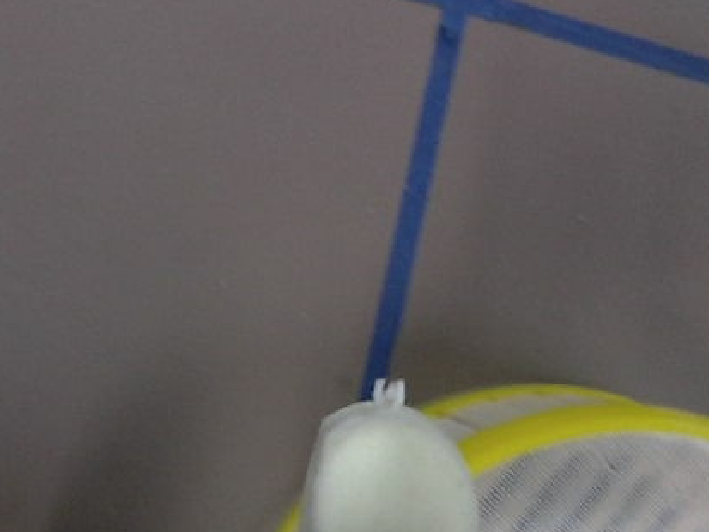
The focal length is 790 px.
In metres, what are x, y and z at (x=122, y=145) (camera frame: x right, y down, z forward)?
(-0.079, -0.041, 0.271)

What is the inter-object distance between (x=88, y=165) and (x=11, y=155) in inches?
0.97

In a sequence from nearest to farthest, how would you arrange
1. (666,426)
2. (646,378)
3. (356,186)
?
(666,426) → (356,186) → (646,378)

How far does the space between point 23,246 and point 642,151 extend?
23.3cm

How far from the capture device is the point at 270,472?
0.903 feet

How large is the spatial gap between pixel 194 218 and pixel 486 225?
0.353 ft

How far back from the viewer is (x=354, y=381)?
28.5 cm

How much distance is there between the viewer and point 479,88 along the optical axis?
0.995 feet

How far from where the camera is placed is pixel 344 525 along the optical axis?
0.155 meters

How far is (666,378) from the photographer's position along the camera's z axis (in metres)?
0.314

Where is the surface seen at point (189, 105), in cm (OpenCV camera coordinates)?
(-5.7, -5.5, 27.7)

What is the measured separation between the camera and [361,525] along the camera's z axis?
0.507 ft

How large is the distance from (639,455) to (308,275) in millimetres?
131

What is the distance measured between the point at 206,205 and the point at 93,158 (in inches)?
1.60

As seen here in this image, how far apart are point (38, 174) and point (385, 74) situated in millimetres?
126

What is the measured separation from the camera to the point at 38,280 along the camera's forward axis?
0.262 metres

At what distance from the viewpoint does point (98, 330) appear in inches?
10.44

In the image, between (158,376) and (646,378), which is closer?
(158,376)

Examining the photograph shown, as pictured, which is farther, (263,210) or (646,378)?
(646,378)

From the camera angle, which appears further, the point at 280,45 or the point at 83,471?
the point at 280,45

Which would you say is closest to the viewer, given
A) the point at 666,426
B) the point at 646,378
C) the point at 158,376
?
the point at 666,426

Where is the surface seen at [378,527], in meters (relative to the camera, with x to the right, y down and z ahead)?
(0.005, 0.052, 0.154)

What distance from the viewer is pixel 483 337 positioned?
29.8 centimetres
